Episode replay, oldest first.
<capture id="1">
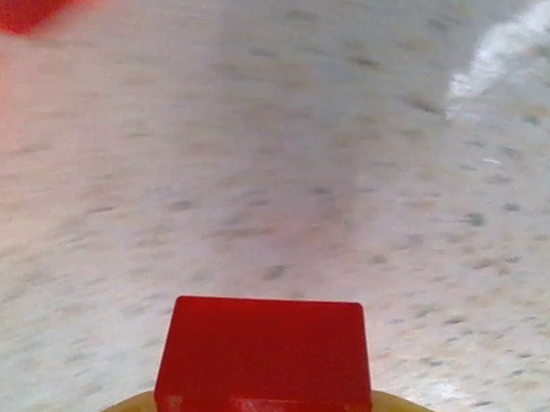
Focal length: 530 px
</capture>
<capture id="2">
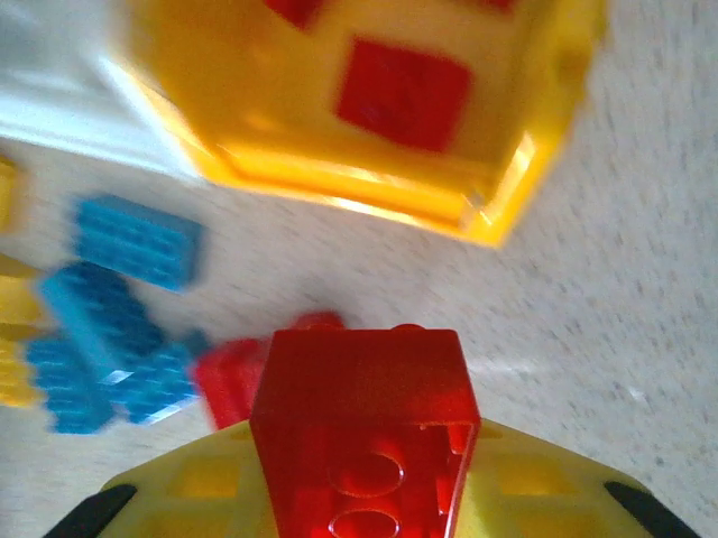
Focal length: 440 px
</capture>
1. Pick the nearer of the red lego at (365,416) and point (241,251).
the red lego at (365,416)
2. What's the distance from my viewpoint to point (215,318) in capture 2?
~23.9cm
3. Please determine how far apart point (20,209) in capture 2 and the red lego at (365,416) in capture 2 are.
~27.0cm
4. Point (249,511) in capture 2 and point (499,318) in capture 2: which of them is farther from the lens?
point (499,318) in capture 2
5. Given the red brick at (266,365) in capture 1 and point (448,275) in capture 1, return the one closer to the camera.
the red brick at (266,365) in capture 1
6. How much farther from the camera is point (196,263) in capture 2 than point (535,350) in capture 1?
8.7cm
